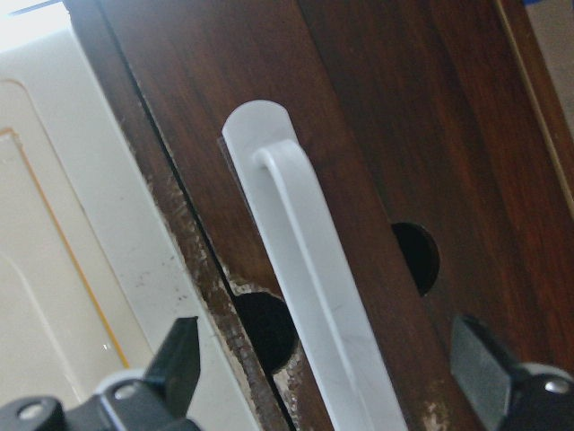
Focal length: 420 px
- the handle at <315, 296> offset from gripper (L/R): 0.3cm to the left
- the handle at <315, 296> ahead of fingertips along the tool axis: 1.3cm
